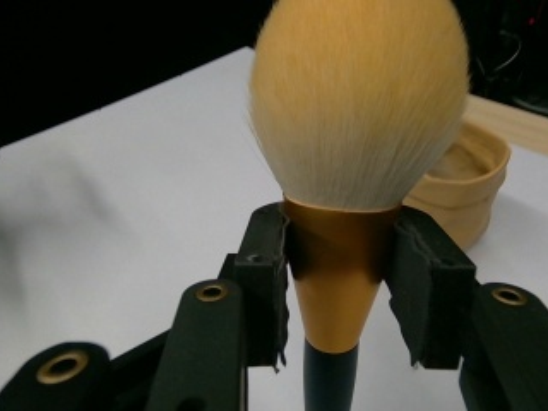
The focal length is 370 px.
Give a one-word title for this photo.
Brush

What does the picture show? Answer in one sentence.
A robot-style gripper with black jaws is gripping a soft, round-headed makeup-style brush above a white surface.

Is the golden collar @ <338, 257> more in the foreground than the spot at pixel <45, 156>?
Yes

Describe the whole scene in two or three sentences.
A dark two-fingered gripper holds a fluffy brush upright by its golden-orange metallic collar, with the bristles pointing up. Behind it, a tan, round, open container stands on a white surface. The background beyond the surface is mostly black.

